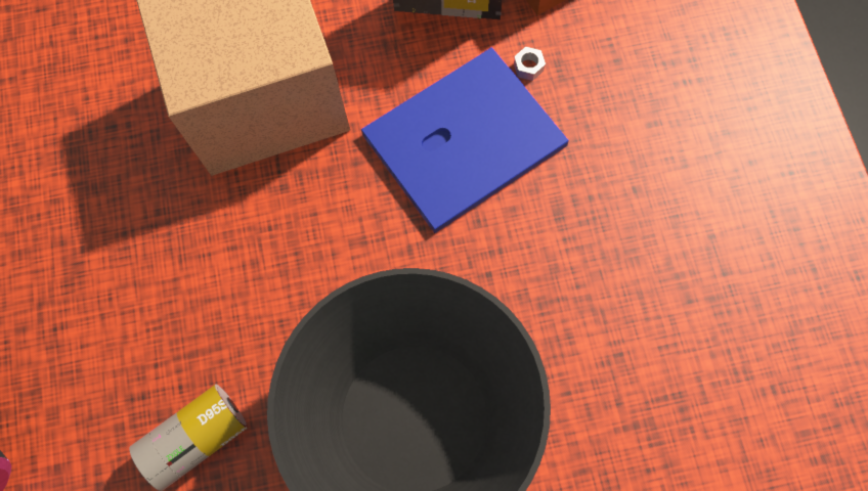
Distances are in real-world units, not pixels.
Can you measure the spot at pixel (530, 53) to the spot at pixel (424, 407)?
10.2 inches.

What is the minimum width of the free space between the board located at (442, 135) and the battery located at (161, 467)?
6.6 inches.

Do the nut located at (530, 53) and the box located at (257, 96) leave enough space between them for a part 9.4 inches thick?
No.

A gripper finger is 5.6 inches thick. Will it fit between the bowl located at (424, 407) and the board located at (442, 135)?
No.

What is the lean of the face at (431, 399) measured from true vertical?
90 deg.

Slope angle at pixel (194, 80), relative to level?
0 deg.

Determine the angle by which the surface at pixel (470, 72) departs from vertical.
90 deg.

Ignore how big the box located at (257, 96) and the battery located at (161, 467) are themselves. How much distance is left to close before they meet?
5.8 inches.

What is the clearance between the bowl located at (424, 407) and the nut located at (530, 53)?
7.3 inches.

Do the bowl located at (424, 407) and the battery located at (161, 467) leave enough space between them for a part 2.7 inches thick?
No.

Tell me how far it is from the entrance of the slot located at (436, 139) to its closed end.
0.2 inches.

